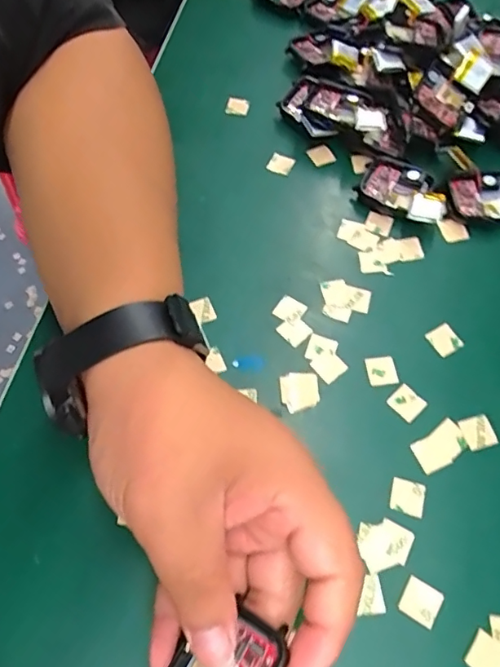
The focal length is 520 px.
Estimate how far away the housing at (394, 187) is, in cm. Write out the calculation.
Endpoints: (372, 161), (427, 191)
True size ≈ 4.0 cm
Size in pixels = sqrt((427 - 372)^2 + (191 - 161)^2) = 63 px
Depth = focal length * true size / size in pixels = 520 * 4.0 / 63 = 33.0 cm
